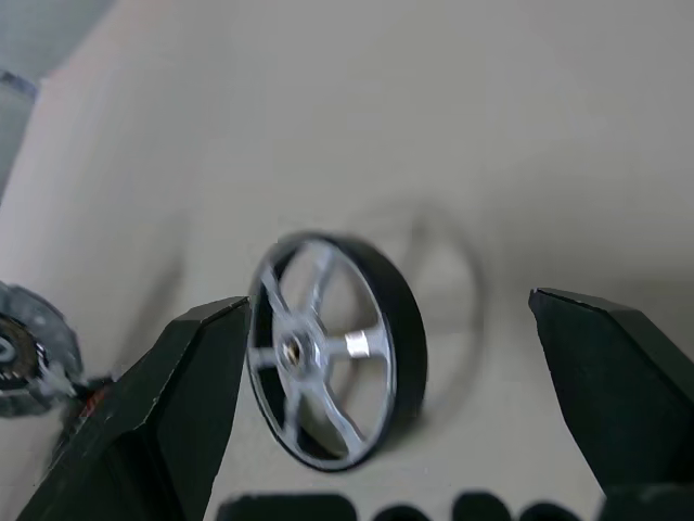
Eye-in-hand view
From where the picture was taken, point 272,377 is about 170 mm away.
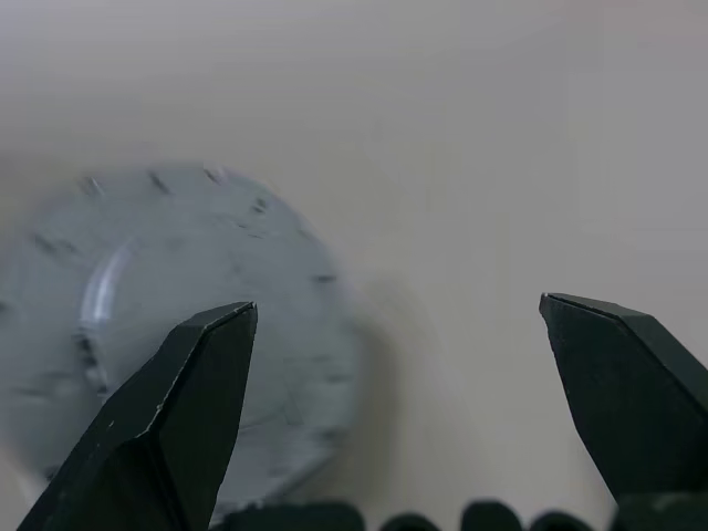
From where the picture was taken, point 311,363 is about 117 mm away.
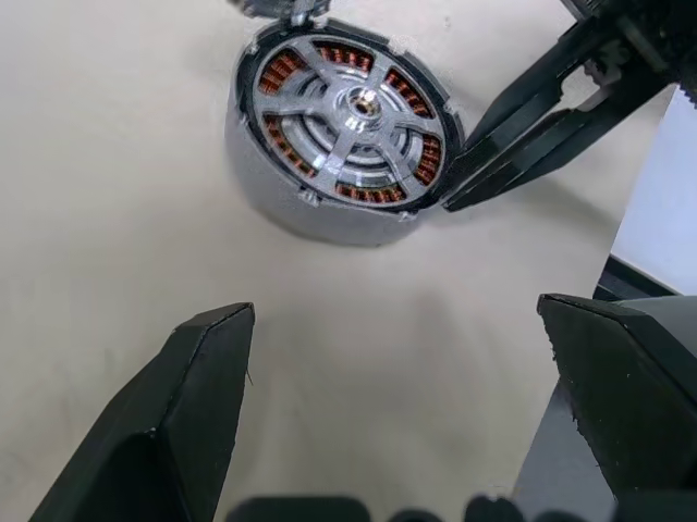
From where the picture was taken, point 195,368 is about 70 mm away.
